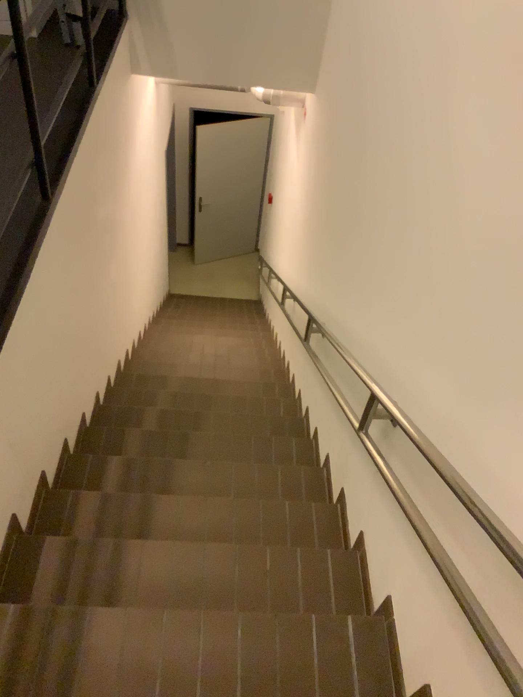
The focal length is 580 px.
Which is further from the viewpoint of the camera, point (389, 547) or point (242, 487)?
point (242, 487)

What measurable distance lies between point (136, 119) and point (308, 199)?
53.8 inches

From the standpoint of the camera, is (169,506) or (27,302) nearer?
(27,302)

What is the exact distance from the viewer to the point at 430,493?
142 cm

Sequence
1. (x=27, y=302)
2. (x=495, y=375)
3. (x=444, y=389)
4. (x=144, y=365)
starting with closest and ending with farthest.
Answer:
1. (x=495, y=375)
2. (x=444, y=389)
3. (x=27, y=302)
4. (x=144, y=365)

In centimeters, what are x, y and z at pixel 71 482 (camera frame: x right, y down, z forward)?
(-77, 57, 237)

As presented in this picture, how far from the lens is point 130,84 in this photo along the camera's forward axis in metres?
3.80

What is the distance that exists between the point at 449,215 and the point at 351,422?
0.99 metres

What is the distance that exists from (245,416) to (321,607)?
153 centimetres

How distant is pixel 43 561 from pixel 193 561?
1.59 ft

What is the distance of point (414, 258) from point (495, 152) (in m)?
0.52

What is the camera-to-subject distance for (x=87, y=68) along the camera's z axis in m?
2.61

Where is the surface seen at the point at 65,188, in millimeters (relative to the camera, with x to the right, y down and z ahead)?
(-761, -599, 2277)

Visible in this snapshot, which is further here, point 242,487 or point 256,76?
point 256,76

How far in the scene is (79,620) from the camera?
1606 millimetres

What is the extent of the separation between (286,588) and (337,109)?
2303mm

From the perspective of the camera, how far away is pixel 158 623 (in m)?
1.61

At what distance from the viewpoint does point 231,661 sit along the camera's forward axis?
5.13 ft

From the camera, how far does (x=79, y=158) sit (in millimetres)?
2494

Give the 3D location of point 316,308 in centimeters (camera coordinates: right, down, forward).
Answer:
(31, -19, 324)

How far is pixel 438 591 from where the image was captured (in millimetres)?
1336

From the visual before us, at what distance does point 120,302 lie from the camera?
3.77 metres

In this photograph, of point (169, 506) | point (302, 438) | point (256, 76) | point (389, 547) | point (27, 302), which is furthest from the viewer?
point (256, 76)
